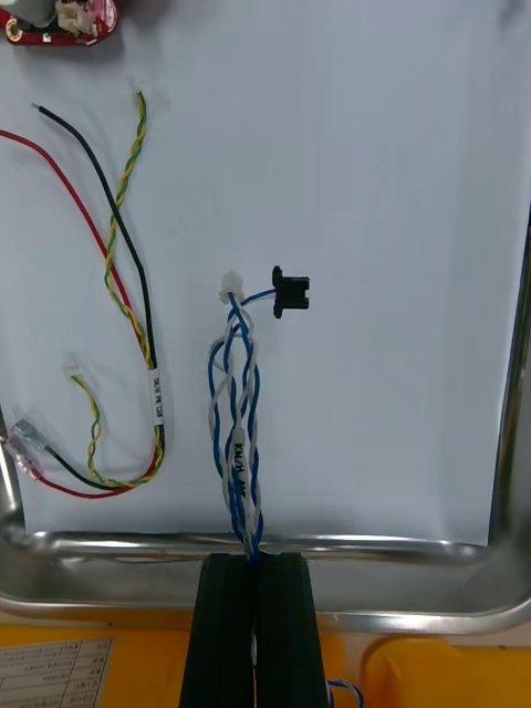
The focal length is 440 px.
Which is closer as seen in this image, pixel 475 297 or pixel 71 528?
pixel 475 297

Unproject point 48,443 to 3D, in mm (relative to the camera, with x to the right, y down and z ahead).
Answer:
(-93, 40, 194)

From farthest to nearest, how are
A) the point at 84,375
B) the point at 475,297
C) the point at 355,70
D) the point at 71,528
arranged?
the point at 71,528 → the point at 84,375 → the point at 475,297 → the point at 355,70

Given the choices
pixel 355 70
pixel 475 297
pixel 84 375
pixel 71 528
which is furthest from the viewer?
pixel 71 528

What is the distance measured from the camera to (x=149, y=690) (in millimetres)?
198

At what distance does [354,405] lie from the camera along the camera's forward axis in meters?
0.176

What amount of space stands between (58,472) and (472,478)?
0.182 metres

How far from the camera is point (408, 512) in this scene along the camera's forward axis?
190mm

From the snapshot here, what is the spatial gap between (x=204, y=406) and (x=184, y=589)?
0.262 ft

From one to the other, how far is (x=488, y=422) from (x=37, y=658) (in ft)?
0.805

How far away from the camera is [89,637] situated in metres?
0.230

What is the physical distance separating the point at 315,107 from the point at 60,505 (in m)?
0.199

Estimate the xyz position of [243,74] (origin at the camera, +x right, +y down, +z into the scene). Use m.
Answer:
(-0.004, -0.091, 0.141)

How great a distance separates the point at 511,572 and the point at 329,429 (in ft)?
0.301

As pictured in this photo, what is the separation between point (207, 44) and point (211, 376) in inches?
4.53

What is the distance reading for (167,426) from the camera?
18.6 centimetres

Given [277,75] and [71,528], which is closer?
[277,75]

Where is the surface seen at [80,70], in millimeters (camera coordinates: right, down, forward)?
(-59, -95, 145)

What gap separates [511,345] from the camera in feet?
0.534

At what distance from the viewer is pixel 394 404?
6.85 inches

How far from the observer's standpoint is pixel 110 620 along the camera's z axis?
18.5cm

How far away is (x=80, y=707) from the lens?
0.194 m

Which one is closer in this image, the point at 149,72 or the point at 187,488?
the point at 149,72
